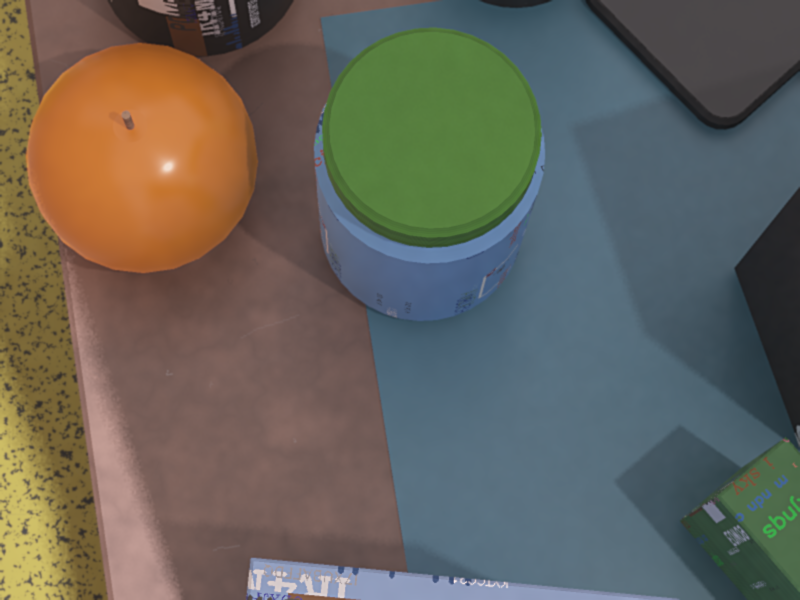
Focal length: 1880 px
### If I drew a straight line from the spot at pixel <118, 158> to the jar @ <427, 172>, how long would it be?
Around 97 mm, point to point.

### Please report the distance between the lens and the jar @ <427, 172>.
Somewhere near 502 mm.

### depth of the spot at pixel <389, 20>
619 mm, roughly.

### Based on this photo, what's the distance between the spot at pixel <389, 20> and the spot at pixel <231, 94>?
About 78 mm.

### Any idea how far the spot at pixel <252, 485> is from the spot at pixel <571, 536>?
roughly 100 mm

### Measure the spot at pixel <769, 464> to the spot at pixel <394, 177>, straight line.
I'd say 132 mm.

### how far away is the spot at pixel <769, 464> from the camera in this shot
Estimated at 524 mm.

### Is the camera more than 900 mm away from the spot at pixel <118, 158>?
nope

